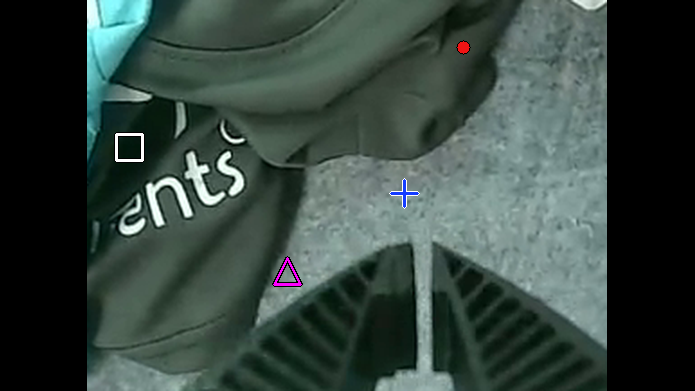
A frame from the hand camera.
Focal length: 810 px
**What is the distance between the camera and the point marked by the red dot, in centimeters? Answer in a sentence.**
Seen from the camera, the point marked by the red dot lies at a depth of 24.0 cm.

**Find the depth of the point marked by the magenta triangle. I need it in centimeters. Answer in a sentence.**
Relative to the camera, the point marked by the magenta triangle sits at a depth of 28.7 cm.

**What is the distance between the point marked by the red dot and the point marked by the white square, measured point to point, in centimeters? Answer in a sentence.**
The estimated distance from the point marked by the white square to the point marked by the red dot is 10.4 cm.

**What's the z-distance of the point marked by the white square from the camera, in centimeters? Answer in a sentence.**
The scene depth at the point marked by the white square is 25.3 cm.

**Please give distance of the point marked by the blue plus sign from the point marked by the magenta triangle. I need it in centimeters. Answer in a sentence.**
The 3D distance between the point marked by the blue plus sign and the point marked by the magenta triangle comes to 5.0 cm.

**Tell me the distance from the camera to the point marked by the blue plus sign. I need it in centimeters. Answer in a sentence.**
The range from the camera to the point marked by the blue plus sign is 27.1 cm.

